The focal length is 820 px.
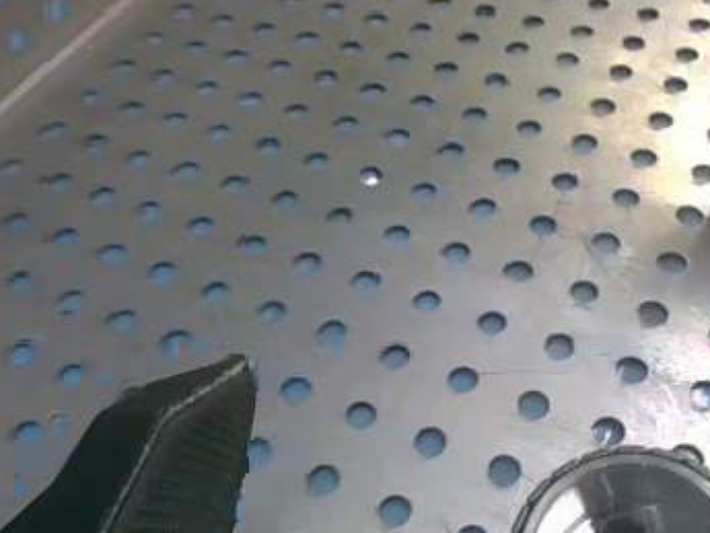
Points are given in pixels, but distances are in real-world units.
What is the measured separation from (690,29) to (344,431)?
0.504 ft

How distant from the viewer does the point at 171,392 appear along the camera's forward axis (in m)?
0.088

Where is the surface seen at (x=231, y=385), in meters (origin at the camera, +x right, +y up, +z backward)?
(-0.014, -0.014, -0.096)

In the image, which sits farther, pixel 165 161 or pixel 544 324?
pixel 165 161

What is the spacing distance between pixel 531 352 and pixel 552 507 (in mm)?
47

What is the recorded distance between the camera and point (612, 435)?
5.90 inches

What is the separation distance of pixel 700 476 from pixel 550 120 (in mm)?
116

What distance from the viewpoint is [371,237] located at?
191mm

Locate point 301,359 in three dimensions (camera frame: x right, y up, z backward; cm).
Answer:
(-1.1, -2.0, -17.3)

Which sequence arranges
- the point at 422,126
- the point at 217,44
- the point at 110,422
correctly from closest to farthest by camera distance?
1. the point at 110,422
2. the point at 422,126
3. the point at 217,44

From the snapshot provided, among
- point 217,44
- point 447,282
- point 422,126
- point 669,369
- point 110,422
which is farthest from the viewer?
point 217,44

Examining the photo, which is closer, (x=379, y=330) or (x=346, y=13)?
(x=379, y=330)

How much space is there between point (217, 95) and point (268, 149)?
26 millimetres

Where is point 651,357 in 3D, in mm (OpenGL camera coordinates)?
(61, -18, -159)

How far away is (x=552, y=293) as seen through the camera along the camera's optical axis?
0.173 meters

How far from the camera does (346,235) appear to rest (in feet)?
0.632

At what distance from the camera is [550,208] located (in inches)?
7.42

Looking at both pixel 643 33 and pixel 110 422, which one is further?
pixel 643 33

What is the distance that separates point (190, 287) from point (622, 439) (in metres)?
0.101

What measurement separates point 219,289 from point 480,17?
11.7 centimetres

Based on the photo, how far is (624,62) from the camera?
0.218m

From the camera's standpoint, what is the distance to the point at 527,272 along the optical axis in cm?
17.9

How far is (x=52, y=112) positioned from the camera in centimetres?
23.7
